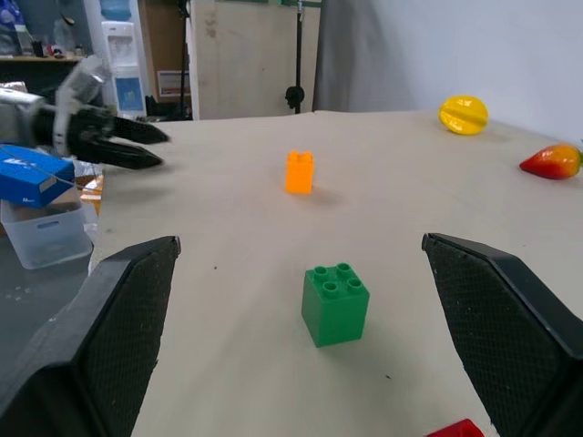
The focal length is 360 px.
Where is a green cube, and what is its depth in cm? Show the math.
Pixel: (334, 302)
Endpoints: (328, 268), (343, 342)
Size in pixels = √((343 - 328)² + (342 - 268)²) = 76 px
Actual size ≈ 4.7 cm
Distance = focal length · actual size / size in pixels = 360 · 4.7 / 76 = 22.3 cm
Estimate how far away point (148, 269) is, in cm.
8.0
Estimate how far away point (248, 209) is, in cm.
37.4
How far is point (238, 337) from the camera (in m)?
0.225
